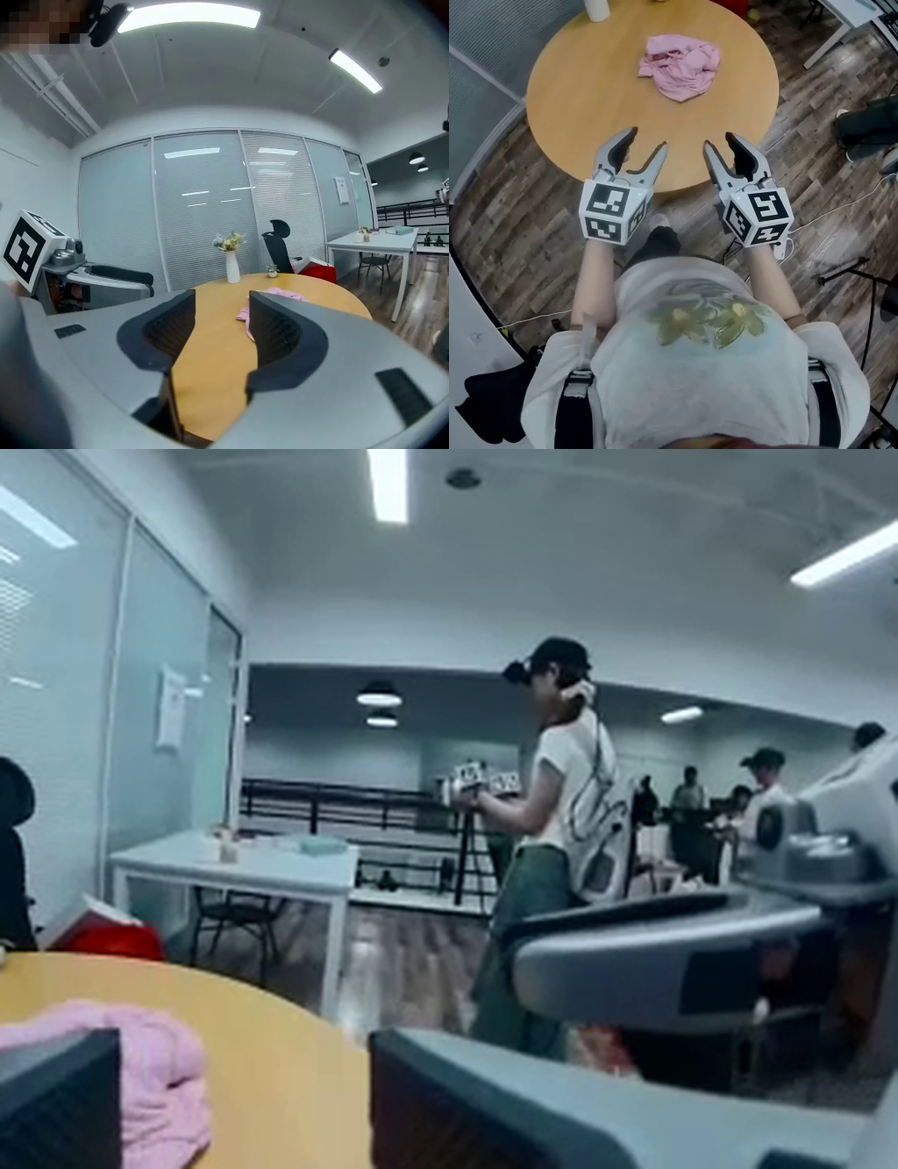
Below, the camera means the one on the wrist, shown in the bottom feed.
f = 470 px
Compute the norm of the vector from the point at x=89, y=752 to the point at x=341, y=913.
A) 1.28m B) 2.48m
A
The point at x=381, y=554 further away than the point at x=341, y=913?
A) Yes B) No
A
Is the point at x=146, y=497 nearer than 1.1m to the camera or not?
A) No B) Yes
A
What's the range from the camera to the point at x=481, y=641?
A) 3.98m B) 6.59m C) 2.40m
A
